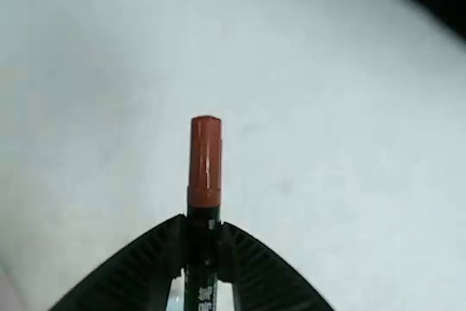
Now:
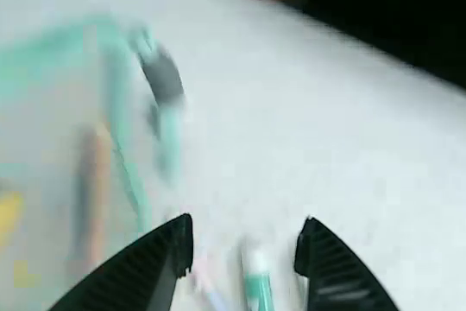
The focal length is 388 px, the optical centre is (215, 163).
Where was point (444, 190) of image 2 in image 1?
[390, 148]
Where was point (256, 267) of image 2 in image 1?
hidden
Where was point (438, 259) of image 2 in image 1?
[366, 245]
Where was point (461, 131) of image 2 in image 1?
[428, 56]
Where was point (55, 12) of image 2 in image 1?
out of view
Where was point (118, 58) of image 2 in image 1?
out of view
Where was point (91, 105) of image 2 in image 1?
out of view
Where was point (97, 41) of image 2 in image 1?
out of view
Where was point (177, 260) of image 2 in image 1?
on the gripper
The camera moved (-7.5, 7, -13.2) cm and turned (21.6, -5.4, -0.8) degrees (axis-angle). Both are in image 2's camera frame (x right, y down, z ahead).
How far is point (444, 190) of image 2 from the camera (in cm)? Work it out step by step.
Match in image 1: (390, 148)
Lens distortion: small
Corrected for the turn = (390, 148) rotated by (-21.6, 5.4, 0.8) degrees = (448, 306)
Disparity in y = 306 - 190 = 116 px
Pixels from centre = 306 - 163 = 143 px
Depth = (focal length * move down - pixels from centre * move ahead) / disparity = (388 * 7 - 143 * (-13.2)) / 116 = (2716 - (-1887.6)) / 116 = 4603.6 / 116 = 39.7 cm
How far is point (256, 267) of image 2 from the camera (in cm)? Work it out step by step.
Match in image 1: hidden, so can't triangulate
Depth by eye ~ 33.0 cm
